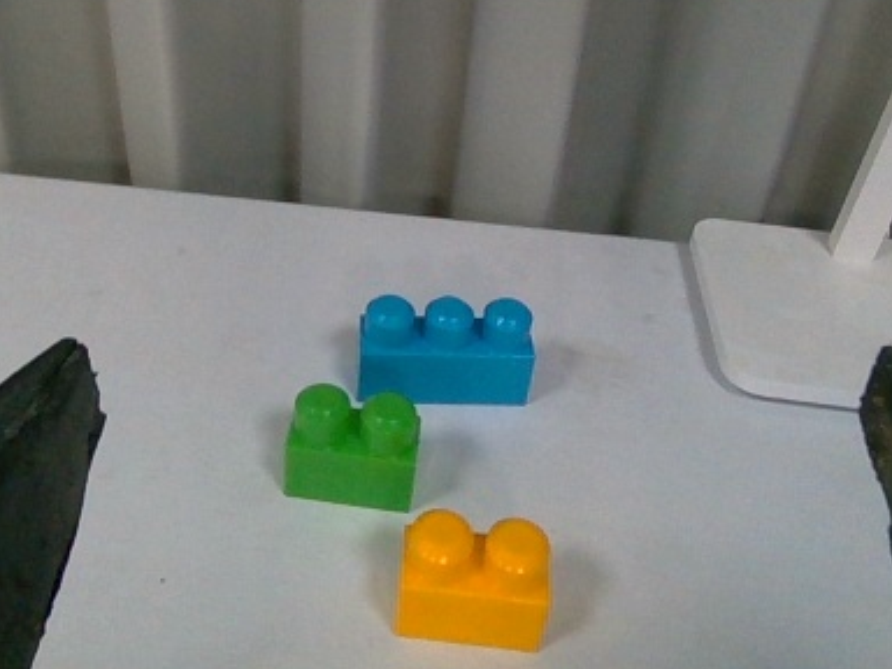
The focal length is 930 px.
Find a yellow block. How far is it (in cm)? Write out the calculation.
Position in the image: (475, 588)
Opposite edges: (403, 570), (548, 587)
Apparent size = √((548 - 403)² + (587 - 570)²) = 146 px
True size ≈ 6.0 cm
Distance from the camera = focal length × true size / apparent size = 930 × 6.0 / 146 = 38.2 cm
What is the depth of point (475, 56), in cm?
66.2
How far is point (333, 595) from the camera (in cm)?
41.7
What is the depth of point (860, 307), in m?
0.598
